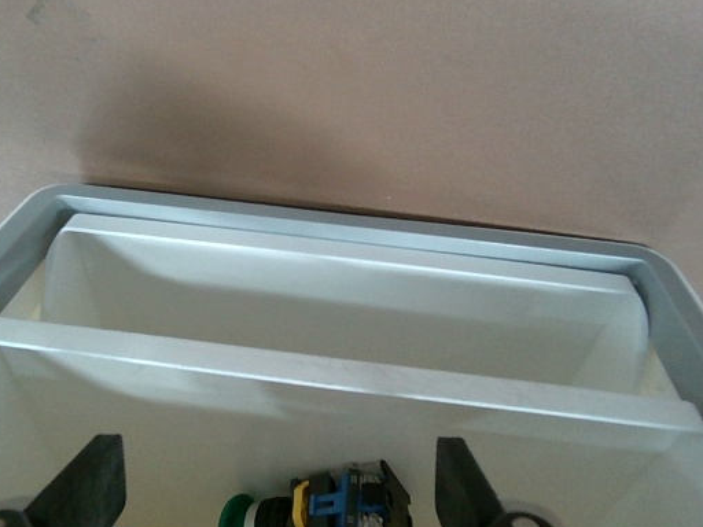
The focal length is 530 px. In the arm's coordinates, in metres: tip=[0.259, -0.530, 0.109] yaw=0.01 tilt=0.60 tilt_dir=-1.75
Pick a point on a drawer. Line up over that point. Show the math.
Drawer: pixel (323, 383)
Going straight down, the gripper lands at: (292, 399)
Error right in the image ≈ 0.011 m
Error up in the image ≈ 0.012 m
Image right, in the arm's axes = (cos(yaw), sin(yaw)) = (cos(0.01), sin(0.01)) = (1.000, 0.010)
Image up, in the arm's axes = (-sin(yaw), cos(yaw)) = (-0.010, 1.000)
Move = error right × image right + error up × image up = 0.011 × (1.000, 0.010) + 0.012 × (-0.010, 1.000) = (0.011, 0.012) m
Goal = tip + move = (0.259, -0.530) + (0.011, 0.012) = (0.270, -0.518) m
Length of the move = √(0.011² + 0.012²) = 0.016 m
Lined up before moving (within 0.02 m)? 0.016 < 0.02, so yes
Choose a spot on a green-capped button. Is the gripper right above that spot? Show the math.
Green-capped button: pixel (328, 512)
Going straight down, the gripper lands at: (292, 399)
Error right in the image ≈ 0.014 m
Error up in the image ≈ -0.055 m
Image right, in the arm's axes = (cos(yaw), sin(yaw)) = (cos(0.01), sin(0.01)) = (1.000, 0.010)
Image up, in the arm's axes = (-sin(yaw), cos(yaw)) = (-0.010, 1.000)
Move = error right × image right + error up × image up = 0.014 × (1.000, 0.010) + (-0.055) × (-0.010, 1.000) = (0.015, -0.055) m
Goal = tip + move = (0.259, -0.530) + (0.015, -0.055) = (0.274, -0.585) m
Length of the move = √(0.015² + (-0.055)²) = 0.057 m
Lined up (within 0.02 m)? 0.057 ≥ 0.02, so no
